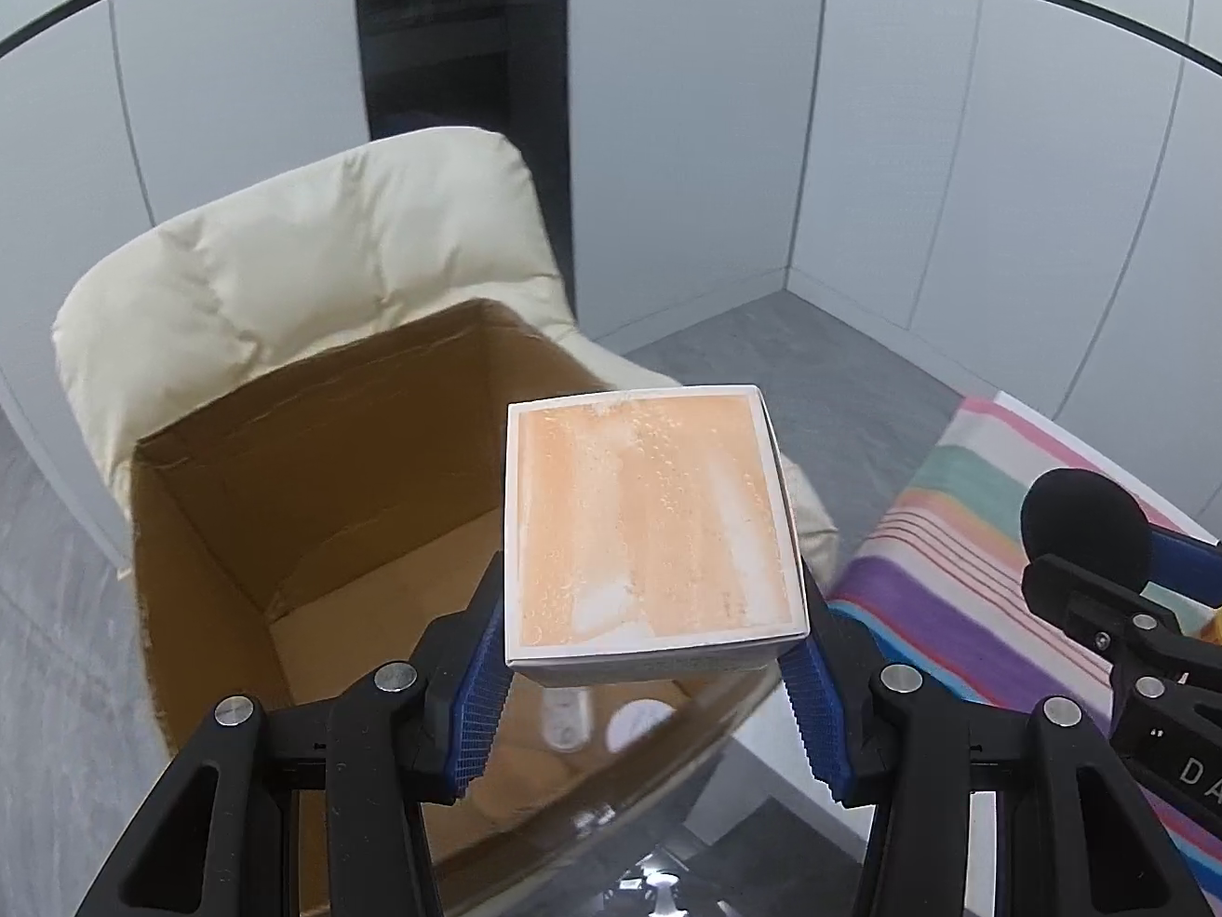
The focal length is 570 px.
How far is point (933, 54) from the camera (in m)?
0.975
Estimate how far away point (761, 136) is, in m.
1.267
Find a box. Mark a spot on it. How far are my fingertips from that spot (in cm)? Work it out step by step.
Where the fingertips would meet: at (643, 571), depth ≈ 13.1 cm
Box: at (650, 539), depth ≈ 9.4 cm
Ahead = object depth - fingertip depth = 9.4 - 13.1 = -3.7 cm
Right of the fingertips ≈ 0.1 cm
Down from the fingertips ≈ -1.5 cm
Straight-line distance = √(ahead² + right² + down²) = √((-3.7)² + 0.1² + (-1.5)²) = 4.0 cm
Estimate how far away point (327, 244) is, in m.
0.457
